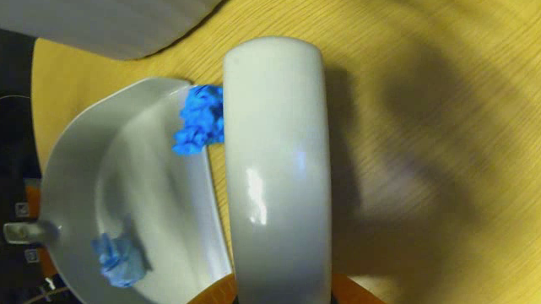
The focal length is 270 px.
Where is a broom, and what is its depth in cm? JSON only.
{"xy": [277, 192], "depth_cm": 8.8}
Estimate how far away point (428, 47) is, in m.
0.139
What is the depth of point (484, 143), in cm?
12.9
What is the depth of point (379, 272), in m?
0.150
